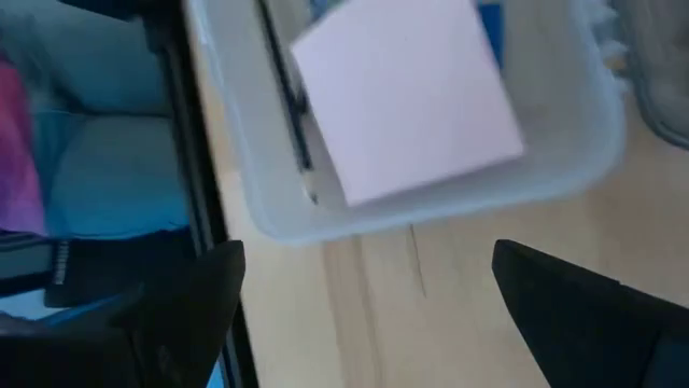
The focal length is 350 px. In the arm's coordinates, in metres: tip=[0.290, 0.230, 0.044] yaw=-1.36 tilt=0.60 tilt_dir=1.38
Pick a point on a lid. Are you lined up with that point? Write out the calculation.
Lid: pixel (654, 19)
Going straight down, the gripper lands at: (430, 223)
Error right in the image ≈ 0.068 m
Error up in the image ≈ 0.072 m
Image right, in the arm's axes = (cos(yaw), sin(yaw)) = (cos(-1.36), sin(-1.36)) = (0.209, -0.978)
Image up, in the arm's axes = (-sin(yaw), cos(yaw)) = (0.978, 0.209)
Move = error right * image right + error up * image up = 0.068 * (0.209, -0.978) + 0.072 * (0.978, 0.209) = (0.085, -0.051) m
Target = tip + move = (0.290, 0.230) + (0.085, -0.051) = (0.375, 0.179) m
Length of the move = sqrt(0.085^2 + (-0.051)^2) = 0.099 m
Lined up (within 0.02 m)? 0.099 >= 0.02, so no
